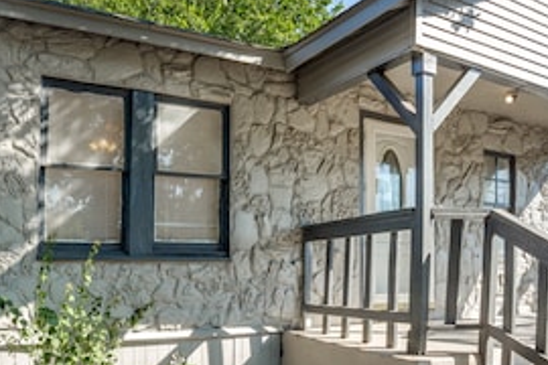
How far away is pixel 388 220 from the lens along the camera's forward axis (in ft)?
14.0

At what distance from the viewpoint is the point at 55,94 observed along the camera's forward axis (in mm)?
4674

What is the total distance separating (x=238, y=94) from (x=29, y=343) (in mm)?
2823

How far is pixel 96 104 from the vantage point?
4817mm

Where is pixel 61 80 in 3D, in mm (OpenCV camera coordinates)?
(-1695, -783, 4653)

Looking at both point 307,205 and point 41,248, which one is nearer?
point 41,248

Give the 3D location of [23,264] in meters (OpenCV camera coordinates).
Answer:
(-1.95, 0.67, 4.29)

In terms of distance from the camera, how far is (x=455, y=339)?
14.4 ft

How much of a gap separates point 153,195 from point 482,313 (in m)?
2.92

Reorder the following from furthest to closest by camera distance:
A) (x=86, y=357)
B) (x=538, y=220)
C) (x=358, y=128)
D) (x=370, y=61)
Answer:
(x=538, y=220) > (x=358, y=128) > (x=370, y=61) > (x=86, y=357)

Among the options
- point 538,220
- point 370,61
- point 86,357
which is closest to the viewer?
point 86,357

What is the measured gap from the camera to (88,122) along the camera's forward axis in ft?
15.6

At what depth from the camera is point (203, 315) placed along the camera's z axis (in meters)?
4.84

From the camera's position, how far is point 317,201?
5508 millimetres

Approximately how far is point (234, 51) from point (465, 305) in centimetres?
380

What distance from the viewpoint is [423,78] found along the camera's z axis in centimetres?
418

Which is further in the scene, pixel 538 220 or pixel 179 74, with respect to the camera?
pixel 538 220

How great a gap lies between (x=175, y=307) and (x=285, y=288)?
1096mm

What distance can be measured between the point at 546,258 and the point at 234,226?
8.82 feet

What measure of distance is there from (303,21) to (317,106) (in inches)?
558

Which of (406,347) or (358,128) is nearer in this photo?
(406,347)

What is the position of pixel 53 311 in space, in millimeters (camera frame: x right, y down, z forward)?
(-1734, 1037, 4261)

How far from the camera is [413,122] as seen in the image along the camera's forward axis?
4179 millimetres
